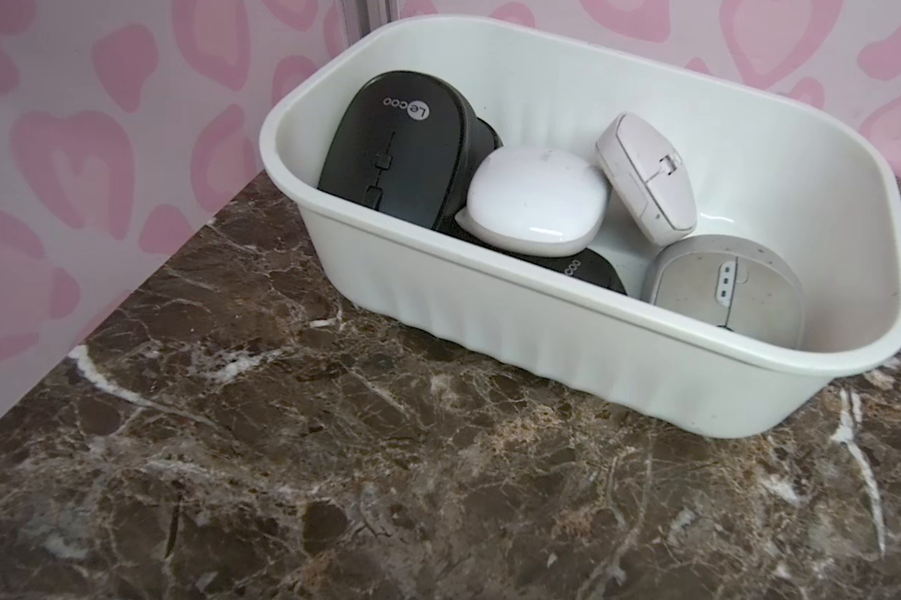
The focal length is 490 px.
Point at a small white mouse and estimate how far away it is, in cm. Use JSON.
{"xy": [538, 194], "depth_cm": 19.9}
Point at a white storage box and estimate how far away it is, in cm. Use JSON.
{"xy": [793, 181], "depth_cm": 24.7}
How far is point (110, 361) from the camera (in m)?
0.203
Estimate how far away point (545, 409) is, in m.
0.207
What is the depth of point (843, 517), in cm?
18.9
